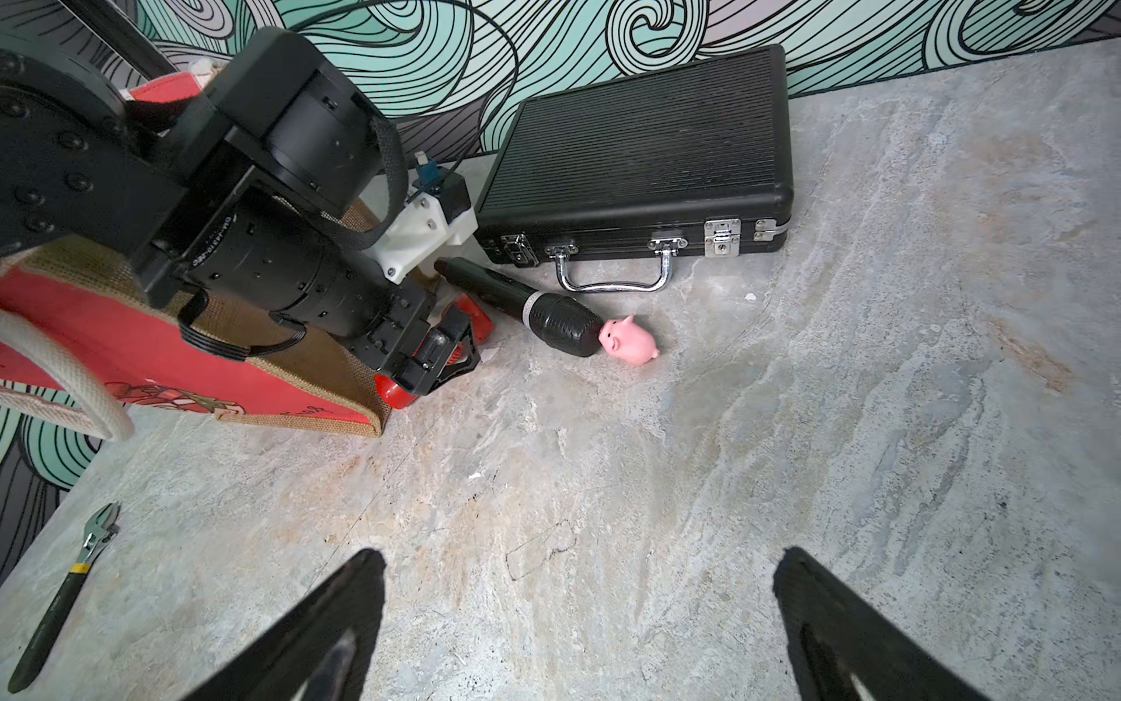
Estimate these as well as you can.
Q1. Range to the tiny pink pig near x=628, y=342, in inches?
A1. around 12.6 in

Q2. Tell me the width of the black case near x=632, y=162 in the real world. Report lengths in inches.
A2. around 11.4 in

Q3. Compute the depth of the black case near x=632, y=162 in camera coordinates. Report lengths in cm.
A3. around 37.5 cm

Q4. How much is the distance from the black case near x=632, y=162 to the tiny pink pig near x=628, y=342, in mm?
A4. around 170 mm

